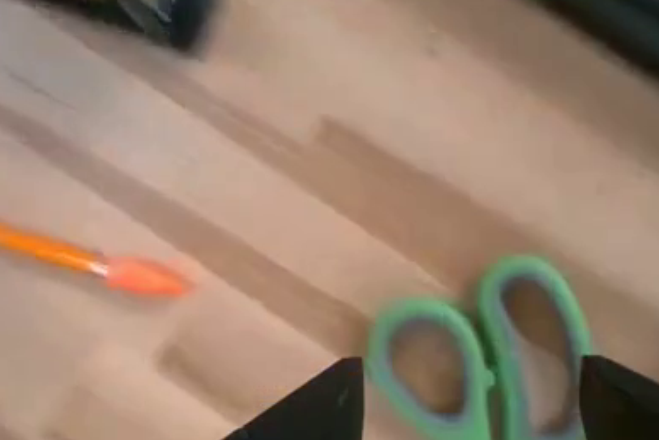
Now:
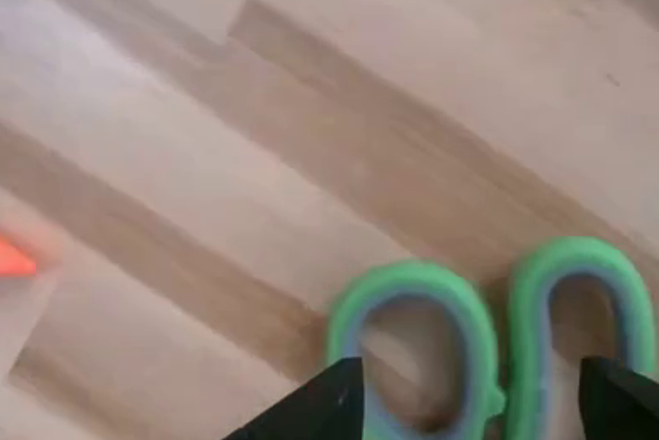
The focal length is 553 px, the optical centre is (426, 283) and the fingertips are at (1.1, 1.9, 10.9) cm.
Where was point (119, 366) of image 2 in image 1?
[231, 356]
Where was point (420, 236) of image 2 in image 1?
[427, 259]
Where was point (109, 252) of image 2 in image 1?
[227, 276]
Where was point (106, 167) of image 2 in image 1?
[229, 221]
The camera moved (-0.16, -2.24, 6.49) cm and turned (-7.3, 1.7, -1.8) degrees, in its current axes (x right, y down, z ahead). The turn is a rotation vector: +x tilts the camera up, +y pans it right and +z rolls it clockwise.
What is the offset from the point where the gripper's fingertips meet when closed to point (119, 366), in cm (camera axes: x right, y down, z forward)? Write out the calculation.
Same point in image 1: (231, 356)
Lens distortion: small
With the camera's turn undone = (231, 356) rotated by (7.3, -1.7, 1.8) degrees = (213, 279)
Disparity in x = 213 - 119 = 94 px
Pixels from centre = 213 - 426 = -213 px
Depth = (focal length * move right - pixels from centre * move ahead) / disparity = (553 * (-0.16) - (-213) * 6.49) / 94 = (-88.48 - (-1382.37)) / 94 = 1293.89 / 94 = 13.8 cm
Right of the camera = (x - centre x) * depth / focal length = (119 - 426) * 13.8 / 553 = -7.7 cm
Down from the camera = (y - centre y) * depth / focal length = (366 - 283) * 13.8 / 553 = 2.1 cm
From the fingertips = (right, down, depth) - fingertips = (-7.7, 2.1, 13.8) - (1.1, 1.9, 10.9) = (-8.8, 0.2, 2.9) cm
Between the fingers? no
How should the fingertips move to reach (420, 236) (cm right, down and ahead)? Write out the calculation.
Same point in image 1: (427, 259)
Lens distortion: small
With the camera's turn undone = (427, 259) rotated by (7.3, -1.7, 1.8) degrees = (412, 187)
Disparity in y = 187 - 236 = -49 px
Pixels from centre = 187 - 283 = -96 px
Depth = (focal length * move down - pixels from centre * move ahead) / disparity = (553 * (-2.24) - (-96) * 6.49) / (-49) = (-1238.72 - (-623.04)) / (-49) = -615.68 / (-49) = 12.6 cm
Right of the camera = (x - centre x) * depth / focal length = (420 - 426) * 12.6 / 553 = -0.1 cm
Down from the camera = (y - centre y) * depth / focal length = (236 - 283) * 12.6 / 553 = -1.1 cm
From the fingertips = (right, down, depth) - fingertips = (-0.1, -1.1, 12.6) - (1.1, 1.9, 10.9) = (-1.2, -3.0, 1.7) cm
Between the fingers? no
